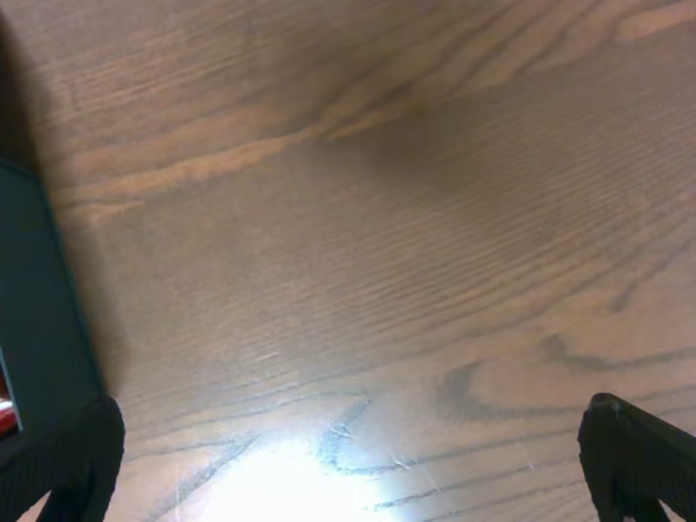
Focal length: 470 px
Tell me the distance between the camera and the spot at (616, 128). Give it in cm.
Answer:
33.0 cm
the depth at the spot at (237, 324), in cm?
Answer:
32.7 cm
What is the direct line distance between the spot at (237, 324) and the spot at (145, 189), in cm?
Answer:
11.8 cm
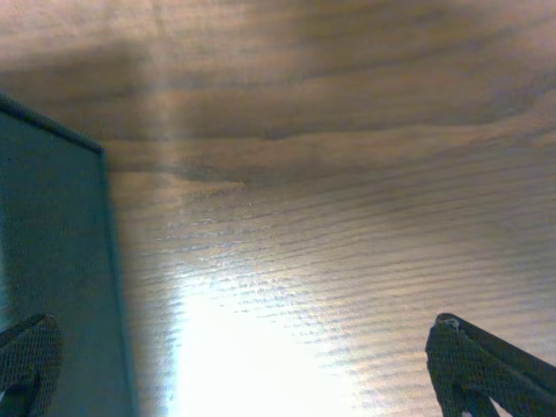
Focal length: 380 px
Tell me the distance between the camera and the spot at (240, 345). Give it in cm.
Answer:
17.4 cm
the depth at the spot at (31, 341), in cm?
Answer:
7.7 cm
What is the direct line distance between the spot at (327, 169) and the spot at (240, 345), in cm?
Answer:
9.1 cm
